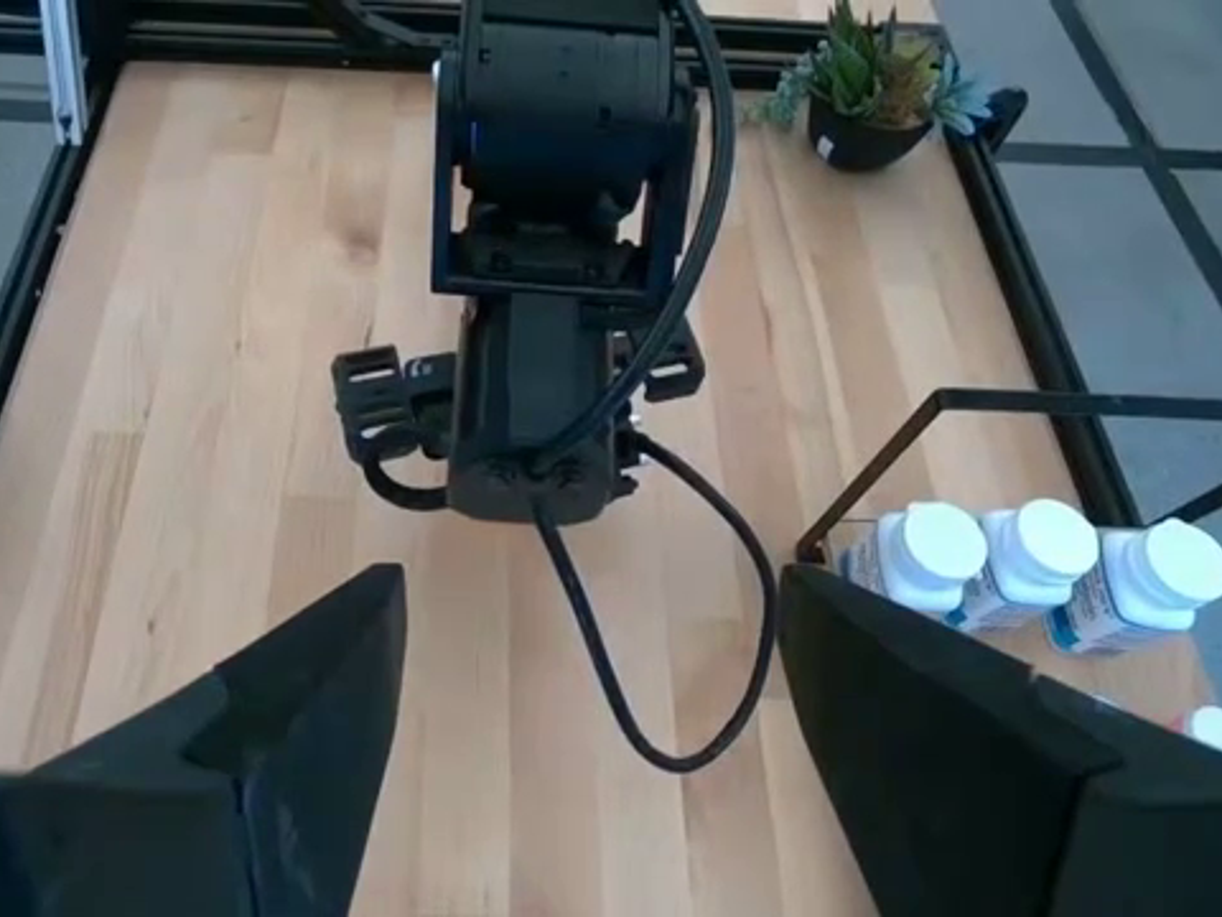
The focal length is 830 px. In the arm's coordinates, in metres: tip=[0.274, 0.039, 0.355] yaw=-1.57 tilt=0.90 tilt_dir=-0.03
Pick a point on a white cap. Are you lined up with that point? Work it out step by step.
White cap: at (1215, 722)
Where the gripper would land if lowered vertically: (501, 853)
Gap right in the image ≈ 0.322 m
Gap up in the image ≈ 0.045 m
Image right, in the arm's axes = (cos(yaw), sin(yaw)) = (cos(-1.57), sin(-1.57)) = (0.001, -1.000)
Image up, in the arm's axes = (-sin(yaw), cos(yaw)) = (1.000, 0.001)
Move = gap right * image right + gap up * image up = 0.322 * (0.001, -1.000) + 0.045 * (1.000, 0.001) = (0.045, -0.322) m
New position = tip + move = (0.274, 0.039) + (0.045, -0.322) = (0.319, -0.283) m
Length of the move = sqrt(0.045^2 + (-0.322)^2) = 0.325 m
Lined up (within 0.02 m)? 0.325 >= 0.02, so no
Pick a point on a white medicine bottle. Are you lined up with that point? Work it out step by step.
White medicine bottle: at (915, 559)
Where the gripper would land if lowered vertically: (501, 853)
Gap right in the image ≈ 0.188 m
Gap up in the image ≈ 0.114 m
Image right, in the arm's axes = (cos(yaw), sin(yaw)) = (cos(-1.57), sin(-1.57)) = (0.001, -1.000)
Image up, in the arm's axes = (-sin(yaw), cos(yaw)) = (1.000, 0.001)
Move = gap right * image right + gap up * image up = 0.188 * (0.001, -1.000) + 0.114 * (1.000, 0.001) = (0.114, -0.188) m
New position = tip + move = (0.274, 0.039) + (0.114, -0.188) = (0.388, -0.149) m
Length of the move = sqrt(0.114^2 + (-0.188)^2) = 0.220 m
Lined up (within 0.02 m)? 0.220 >= 0.02, so no
